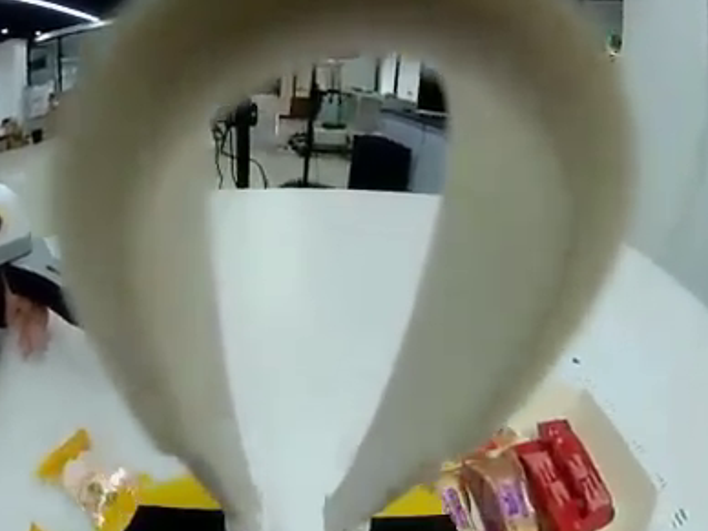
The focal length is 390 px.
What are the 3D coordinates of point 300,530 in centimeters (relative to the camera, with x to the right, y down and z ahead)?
(-2.4, 14.5, 17.5)

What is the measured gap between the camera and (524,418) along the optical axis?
259 mm

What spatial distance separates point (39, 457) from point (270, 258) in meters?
0.33

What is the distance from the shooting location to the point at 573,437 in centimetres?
23.2

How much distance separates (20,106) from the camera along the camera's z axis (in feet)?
12.15

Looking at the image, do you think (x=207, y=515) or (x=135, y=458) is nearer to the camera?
(x=207, y=515)

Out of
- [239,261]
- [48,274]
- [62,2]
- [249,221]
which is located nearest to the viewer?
[48,274]

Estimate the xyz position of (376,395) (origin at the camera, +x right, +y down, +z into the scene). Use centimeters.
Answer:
(1.9, 9.7, 28.1)

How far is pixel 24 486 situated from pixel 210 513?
0.20m

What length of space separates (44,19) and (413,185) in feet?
17.58

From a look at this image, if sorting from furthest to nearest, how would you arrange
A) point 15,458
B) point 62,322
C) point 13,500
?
point 62,322
point 15,458
point 13,500

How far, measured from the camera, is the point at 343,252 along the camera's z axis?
48.9 centimetres

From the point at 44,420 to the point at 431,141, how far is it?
2.46 m

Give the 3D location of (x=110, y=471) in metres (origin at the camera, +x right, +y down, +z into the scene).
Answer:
(-0.136, 0.118, 0.165)

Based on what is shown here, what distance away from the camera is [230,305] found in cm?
35.3

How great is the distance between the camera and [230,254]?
1.446 ft

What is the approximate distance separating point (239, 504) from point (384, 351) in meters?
0.27

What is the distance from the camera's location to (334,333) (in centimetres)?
34.0

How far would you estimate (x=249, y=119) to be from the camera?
0.89 meters

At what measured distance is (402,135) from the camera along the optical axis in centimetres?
268.9

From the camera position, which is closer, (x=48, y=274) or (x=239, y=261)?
(x=48, y=274)

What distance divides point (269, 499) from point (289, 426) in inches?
2.28
